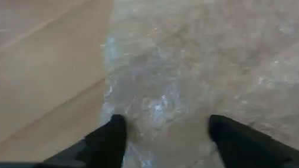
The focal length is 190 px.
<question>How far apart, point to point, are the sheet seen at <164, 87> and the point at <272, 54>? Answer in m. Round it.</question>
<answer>0.06 m</answer>
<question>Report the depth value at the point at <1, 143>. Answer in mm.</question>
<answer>103 mm</answer>
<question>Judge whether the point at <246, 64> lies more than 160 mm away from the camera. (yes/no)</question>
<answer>No</answer>
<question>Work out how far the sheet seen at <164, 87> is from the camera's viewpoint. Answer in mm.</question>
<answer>98 mm</answer>
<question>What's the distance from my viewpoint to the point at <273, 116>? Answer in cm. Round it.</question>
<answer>9 cm</answer>
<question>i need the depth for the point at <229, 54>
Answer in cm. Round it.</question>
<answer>9 cm</answer>
